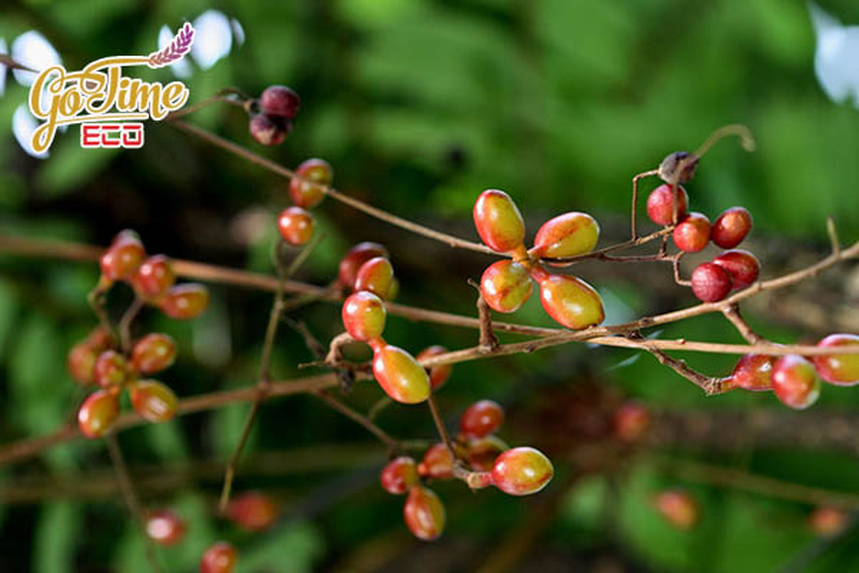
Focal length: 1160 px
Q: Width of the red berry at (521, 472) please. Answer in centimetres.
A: 0.9 cm
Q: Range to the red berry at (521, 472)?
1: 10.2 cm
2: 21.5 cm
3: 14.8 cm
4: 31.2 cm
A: 2
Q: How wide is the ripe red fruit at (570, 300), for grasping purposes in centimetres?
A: 0.8 cm
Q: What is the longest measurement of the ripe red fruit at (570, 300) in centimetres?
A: 1.5 cm
